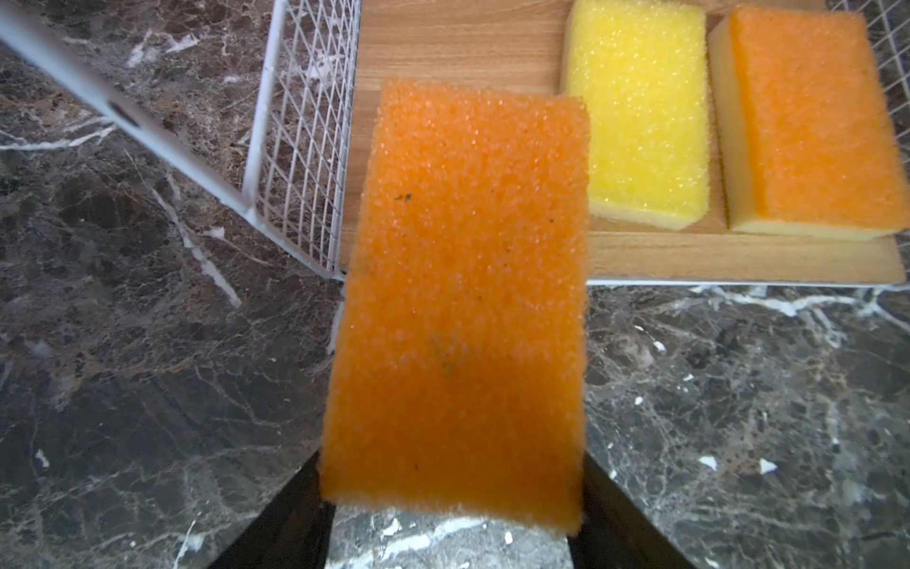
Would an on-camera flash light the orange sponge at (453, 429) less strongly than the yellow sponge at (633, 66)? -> no
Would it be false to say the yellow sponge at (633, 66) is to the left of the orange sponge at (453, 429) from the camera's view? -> yes
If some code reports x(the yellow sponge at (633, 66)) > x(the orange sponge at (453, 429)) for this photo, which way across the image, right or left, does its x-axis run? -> right
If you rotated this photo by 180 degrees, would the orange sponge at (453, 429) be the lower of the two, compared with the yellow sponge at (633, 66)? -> no
